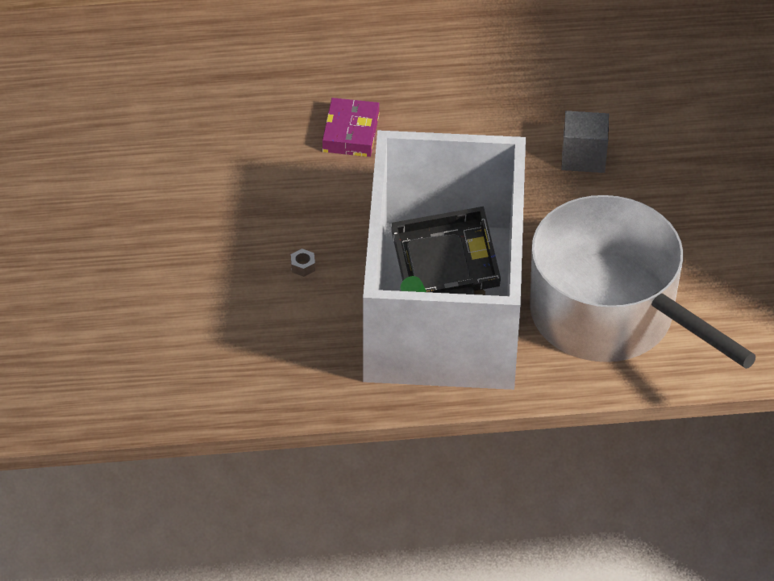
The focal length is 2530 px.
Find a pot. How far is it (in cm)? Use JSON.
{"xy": [612, 282], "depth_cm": 345.5}
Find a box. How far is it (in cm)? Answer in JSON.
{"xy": [584, 141], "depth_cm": 355.2}
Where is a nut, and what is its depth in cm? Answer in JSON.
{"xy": [302, 267], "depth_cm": 345.1}
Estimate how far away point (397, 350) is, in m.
3.288
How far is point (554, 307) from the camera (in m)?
3.326
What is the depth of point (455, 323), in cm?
324.1
